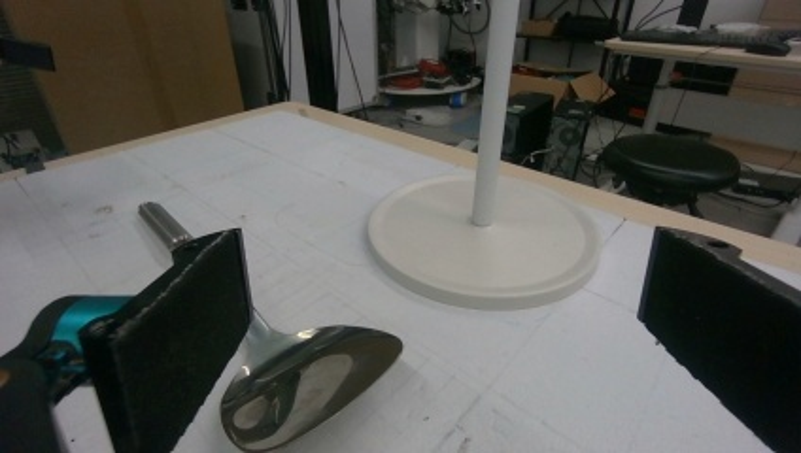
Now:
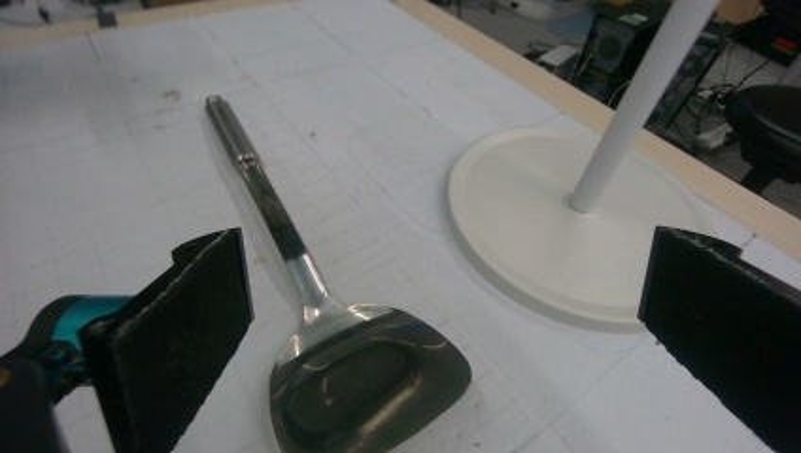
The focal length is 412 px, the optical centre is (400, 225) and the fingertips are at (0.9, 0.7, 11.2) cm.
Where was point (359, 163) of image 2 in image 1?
[288, 230]
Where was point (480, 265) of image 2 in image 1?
[406, 280]
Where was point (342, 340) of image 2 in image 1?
[290, 356]
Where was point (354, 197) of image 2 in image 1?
[286, 255]
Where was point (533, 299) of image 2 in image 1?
[455, 295]
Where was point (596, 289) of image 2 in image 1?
[507, 277]
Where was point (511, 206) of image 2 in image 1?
[424, 233]
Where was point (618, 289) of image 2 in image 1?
[526, 274]
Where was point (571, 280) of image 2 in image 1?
[485, 274]
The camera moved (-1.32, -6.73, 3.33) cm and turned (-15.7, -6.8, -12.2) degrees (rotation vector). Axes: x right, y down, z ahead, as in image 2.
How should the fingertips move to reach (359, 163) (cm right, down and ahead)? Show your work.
Same point in image 1: (288, 230)
Lens distortion: small
Without the rotation = (288, 230) rotated by (15.7, 6.8, 12.2) degrees = (349, 97)
Shift in y = 97 - 163 = -66 px
Pixels from centre = 97 - 225 = -128 px
Depth = (focal length * move down - pixels from centre * move ahead) / shift = (412 * (-6.73) - (-128) * 3.33) / (-66) = (-2772.76 - (-426.24)) / (-66) = -2346.52 / (-66) = 35.6 cm
Right of the camera = (x - centre x) * depth / focal length = (359 - 400) * 35.6 / 412 = -3.5 cm
Down from the camera = (y - centre y) * depth / focal length = (163 - 225) * 35.6 / 412 = -5.4 cm
From the fingertips = (right, down, depth) - fingertips = (-3.5, -5.4, 35.6) - (0.9, 0.7, 11.2) = (-4.4, -6.1, 24.4) cm
Is that point where the fingertips would close? no
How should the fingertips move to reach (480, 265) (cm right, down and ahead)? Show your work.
Same point in image 1: (406, 280)
Lens distortion: small
Without the rotation = (406, 280) rotated by (15.7, 6.8, 12.2) degrees = (455, 172)
Shift in y = 172 - 265 = -93 px
Pixels from centre = 172 - 225 = -53 px
Depth = (focal length * move down - pixels from centre * move ahead) / shift = (412 * (-6.73) - (-53) * 3.33) / (-93) = (-2772.76 - (-176.49)) / (-93) = -2596.27 / (-93) = 27.9 cm
Right of the camera = (x - centre x) * depth / focal length = (480 - 400) * 27.9 / 412 = 5.4 cm
Down from the camera = (y - centre y) * depth / focal length = (265 - 225) * 27.9 / 412 = 2.7 cm
From the fingertips = (right, down, depth) - fingertips = (5.4, 2.7, 27.9) - (0.9, 0.7, 11.2) = (4.5, 2.0, 16.7) cm
Is that point where the fingertips would close? no
